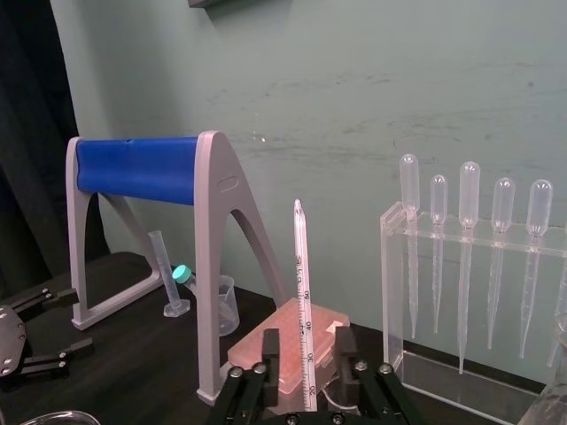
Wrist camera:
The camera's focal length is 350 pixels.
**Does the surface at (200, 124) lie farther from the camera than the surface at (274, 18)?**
yep

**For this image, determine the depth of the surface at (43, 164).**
~31.2 in

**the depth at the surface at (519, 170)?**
~20.1 in

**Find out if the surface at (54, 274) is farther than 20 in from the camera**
yep

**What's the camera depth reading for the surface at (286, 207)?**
~32.2 in

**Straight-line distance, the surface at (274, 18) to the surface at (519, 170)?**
~19.9 in

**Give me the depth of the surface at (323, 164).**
~28.1 in

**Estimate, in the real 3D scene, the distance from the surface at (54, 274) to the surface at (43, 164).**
~10.8 in

